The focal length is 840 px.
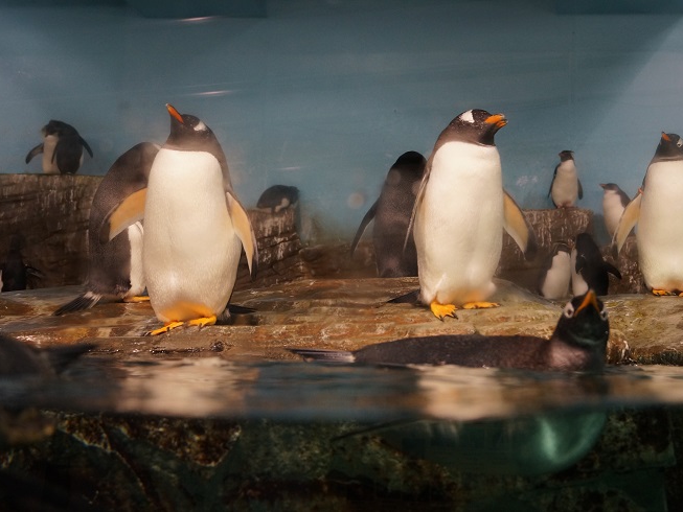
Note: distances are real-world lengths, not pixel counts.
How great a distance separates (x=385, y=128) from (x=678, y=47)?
101 inches

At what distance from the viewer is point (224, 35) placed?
6.96 metres

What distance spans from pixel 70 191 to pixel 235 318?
447 centimetres

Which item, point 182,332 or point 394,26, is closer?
point 182,332

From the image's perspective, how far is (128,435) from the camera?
6.88 feet

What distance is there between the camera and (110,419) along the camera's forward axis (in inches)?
82.5

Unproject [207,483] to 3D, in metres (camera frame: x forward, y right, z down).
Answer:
(2.02, -0.32, 0.55)

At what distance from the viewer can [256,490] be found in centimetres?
197

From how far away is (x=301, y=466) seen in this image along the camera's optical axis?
201 centimetres

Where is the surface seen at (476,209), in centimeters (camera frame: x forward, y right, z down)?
(512, 83, -28)

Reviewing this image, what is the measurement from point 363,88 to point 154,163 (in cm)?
267

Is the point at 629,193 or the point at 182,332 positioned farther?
the point at 629,193

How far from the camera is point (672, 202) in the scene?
6137 mm

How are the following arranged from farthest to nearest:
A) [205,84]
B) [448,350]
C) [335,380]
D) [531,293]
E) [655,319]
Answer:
[205,84]
[531,293]
[655,319]
[448,350]
[335,380]

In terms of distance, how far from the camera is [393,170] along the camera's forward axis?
23.8 ft

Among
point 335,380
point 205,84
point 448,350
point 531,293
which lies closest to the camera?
point 335,380

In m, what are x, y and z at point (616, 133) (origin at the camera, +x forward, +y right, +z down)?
(7.01, 2.31, -1.03)

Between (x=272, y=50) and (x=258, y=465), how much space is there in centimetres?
556

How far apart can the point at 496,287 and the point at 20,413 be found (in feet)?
12.7

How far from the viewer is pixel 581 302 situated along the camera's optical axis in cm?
278

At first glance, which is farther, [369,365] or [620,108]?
[620,108]

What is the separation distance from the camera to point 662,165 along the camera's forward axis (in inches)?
244

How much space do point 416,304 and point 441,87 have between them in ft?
8.74
